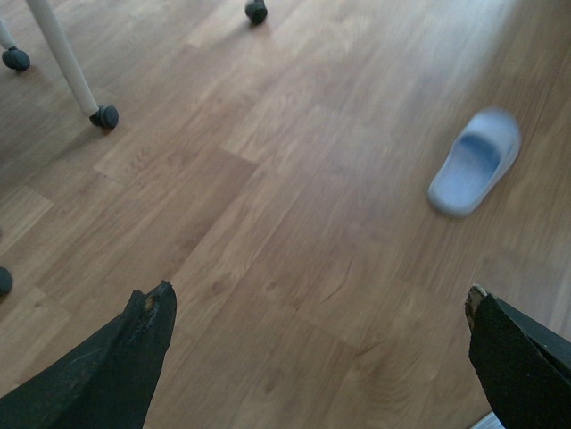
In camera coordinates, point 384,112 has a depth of 72.8 cm.
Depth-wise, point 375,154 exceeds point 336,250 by 9.0 cm.
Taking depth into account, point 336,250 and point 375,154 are 21.6 cm apart.
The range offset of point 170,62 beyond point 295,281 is 30.7 cm.
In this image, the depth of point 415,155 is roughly 66.8 cm.
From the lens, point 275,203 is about 64.5 cm away.
